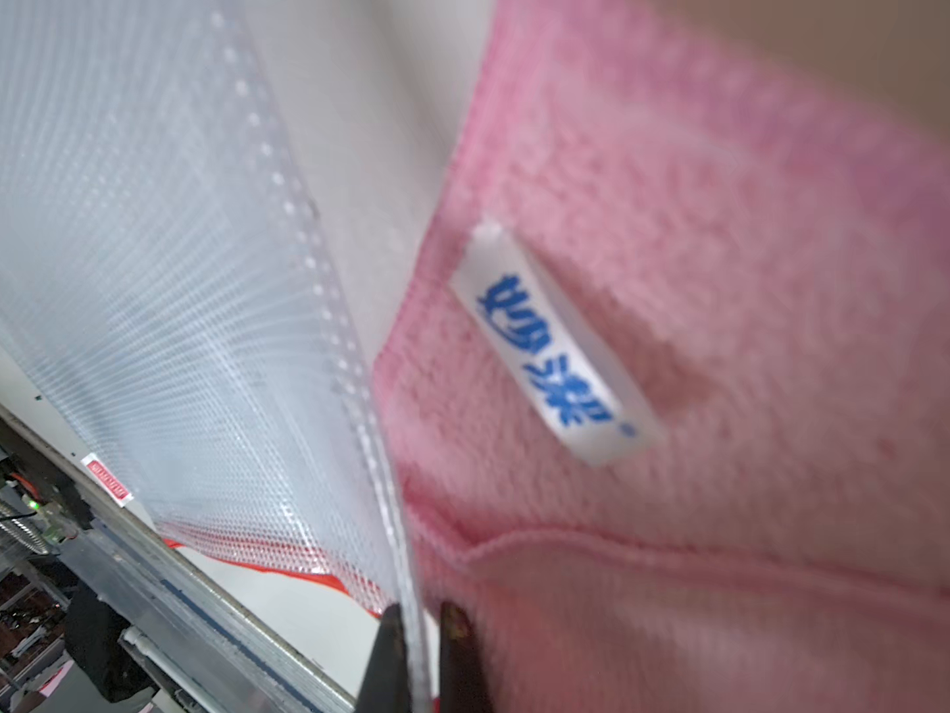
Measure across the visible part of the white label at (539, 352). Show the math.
Physical size ≈ 1.0 cm
Endpoints: (511, 374), (584, 320)
Size in the image = √((584 − 511)² + (374 − 320)²) = 91 px
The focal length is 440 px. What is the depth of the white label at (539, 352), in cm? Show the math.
Depth = focal length × physical size ÷ size in the image = 440 × 1.0 ÷ 91 = 4.8 cm
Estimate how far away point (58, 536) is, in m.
0.343
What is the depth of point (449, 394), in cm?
6.5
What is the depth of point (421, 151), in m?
0.049
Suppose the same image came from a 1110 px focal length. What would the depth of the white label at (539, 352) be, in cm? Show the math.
Depth = focal length × physical size ÷ size in the image = 1110 × 1.0 ÷ 91 = 12.2 cm
